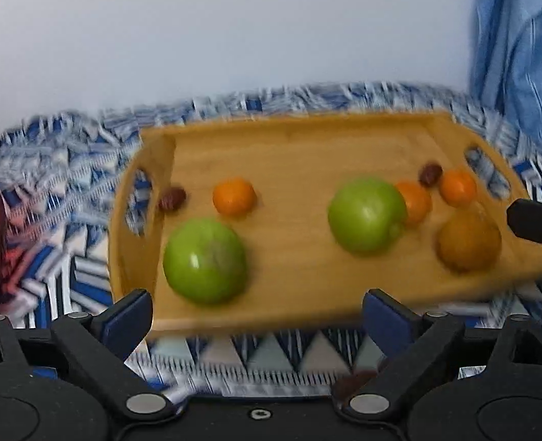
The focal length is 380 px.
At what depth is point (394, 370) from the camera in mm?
73

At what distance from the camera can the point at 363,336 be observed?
0.248 meters

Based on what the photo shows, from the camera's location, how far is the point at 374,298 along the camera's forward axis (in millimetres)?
129

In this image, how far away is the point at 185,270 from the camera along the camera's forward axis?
8.94 inches

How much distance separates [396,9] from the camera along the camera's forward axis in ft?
1.753

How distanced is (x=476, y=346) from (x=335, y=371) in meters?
0.161

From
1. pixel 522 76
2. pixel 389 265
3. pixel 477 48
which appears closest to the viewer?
pixel 389 265

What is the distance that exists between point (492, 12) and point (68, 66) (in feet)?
2.383

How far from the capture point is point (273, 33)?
1.750 ft

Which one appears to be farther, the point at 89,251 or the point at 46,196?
the point at 46,196

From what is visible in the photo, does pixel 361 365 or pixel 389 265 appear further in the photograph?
pixel 389 265

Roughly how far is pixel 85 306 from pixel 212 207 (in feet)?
0.454

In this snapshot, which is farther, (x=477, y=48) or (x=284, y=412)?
(x=477, y=48)

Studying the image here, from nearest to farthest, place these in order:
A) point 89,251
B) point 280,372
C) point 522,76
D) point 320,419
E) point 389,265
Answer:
point 320,419 → point 280,372 → point 389,265 → point 89,251 → point 522,76

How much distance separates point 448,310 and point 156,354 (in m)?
0.212

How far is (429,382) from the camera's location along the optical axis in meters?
0.073

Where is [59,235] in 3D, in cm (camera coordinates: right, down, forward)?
(-20.2, 1.7, 32.6)

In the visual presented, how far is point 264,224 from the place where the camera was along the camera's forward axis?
0.317 m

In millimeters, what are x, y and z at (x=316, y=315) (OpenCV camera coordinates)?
(29, 60, 235)

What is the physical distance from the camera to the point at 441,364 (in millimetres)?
78

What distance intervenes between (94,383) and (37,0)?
1.885ft

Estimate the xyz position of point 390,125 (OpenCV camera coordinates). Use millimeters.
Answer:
(141, -110, 426)

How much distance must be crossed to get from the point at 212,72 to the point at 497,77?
1.690ft
